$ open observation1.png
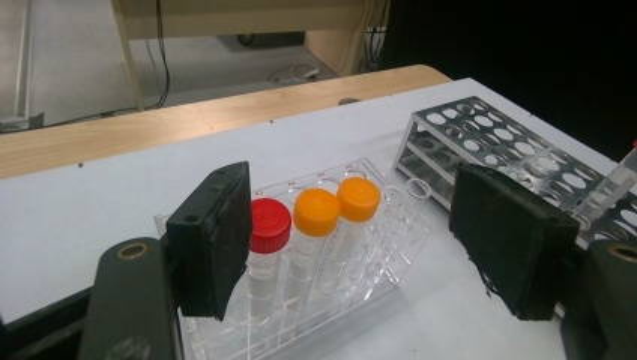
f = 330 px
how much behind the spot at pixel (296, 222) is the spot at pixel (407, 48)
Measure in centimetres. 127.5 cm
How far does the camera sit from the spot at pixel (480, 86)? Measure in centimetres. 56.5 cm
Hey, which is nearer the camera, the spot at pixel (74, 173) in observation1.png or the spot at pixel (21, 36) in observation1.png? The spot at pixel (74, 173) in observation1.png
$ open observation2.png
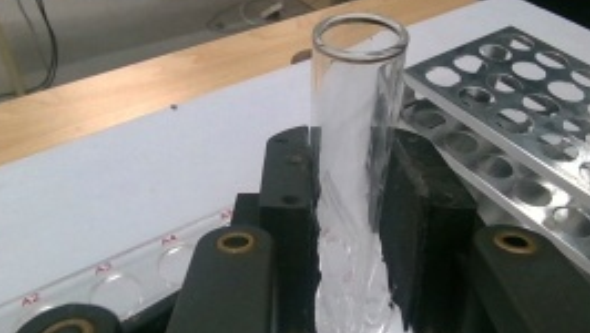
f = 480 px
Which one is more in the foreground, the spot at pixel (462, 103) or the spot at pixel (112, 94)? The spot at pixel (462, 103)
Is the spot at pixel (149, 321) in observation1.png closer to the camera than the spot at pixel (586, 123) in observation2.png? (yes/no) Yes
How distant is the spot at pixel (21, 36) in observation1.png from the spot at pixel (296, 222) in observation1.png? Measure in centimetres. 263.6 cm
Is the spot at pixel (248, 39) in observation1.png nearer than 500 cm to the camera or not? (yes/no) Yes
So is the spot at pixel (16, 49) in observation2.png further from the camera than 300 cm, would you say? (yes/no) No
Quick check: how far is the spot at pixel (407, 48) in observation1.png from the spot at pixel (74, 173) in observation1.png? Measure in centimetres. 140.3 cm
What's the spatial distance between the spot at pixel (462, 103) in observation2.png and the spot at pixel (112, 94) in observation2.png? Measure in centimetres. 28.0 cm
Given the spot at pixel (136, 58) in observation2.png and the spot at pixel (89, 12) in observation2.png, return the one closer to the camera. The spot at pixel (136, 58) in observation2.png
